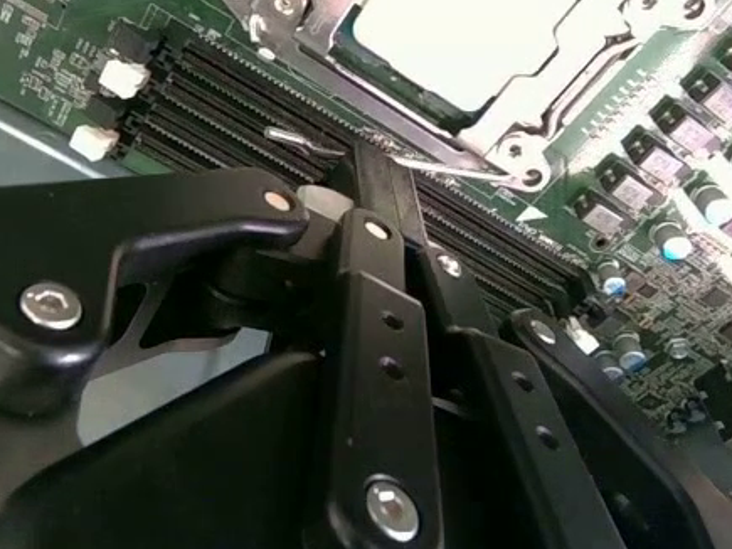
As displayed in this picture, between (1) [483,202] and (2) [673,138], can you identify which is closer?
(2) [673,138]

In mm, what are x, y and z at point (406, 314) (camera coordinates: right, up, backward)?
(6, -6, -97)

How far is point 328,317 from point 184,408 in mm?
28

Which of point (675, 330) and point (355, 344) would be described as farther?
point (675, 330)

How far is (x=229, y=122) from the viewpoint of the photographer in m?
0.174

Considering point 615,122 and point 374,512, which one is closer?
point 374,512

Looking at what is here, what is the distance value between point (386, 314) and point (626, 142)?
0.382 feet

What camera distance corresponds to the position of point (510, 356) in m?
0.100

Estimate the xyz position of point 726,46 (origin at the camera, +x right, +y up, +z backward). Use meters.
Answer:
(0.088, 0.056, -0.165)

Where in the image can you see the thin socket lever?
[325,152]

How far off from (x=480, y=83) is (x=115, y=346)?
0.362ft

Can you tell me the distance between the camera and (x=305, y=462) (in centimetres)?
7.3

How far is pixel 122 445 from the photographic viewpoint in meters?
0.065

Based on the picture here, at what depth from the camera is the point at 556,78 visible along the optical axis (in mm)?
164

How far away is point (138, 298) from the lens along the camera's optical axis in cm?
9.6

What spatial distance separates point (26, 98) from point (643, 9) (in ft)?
0.519

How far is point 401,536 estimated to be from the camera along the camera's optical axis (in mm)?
63

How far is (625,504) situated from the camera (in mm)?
99
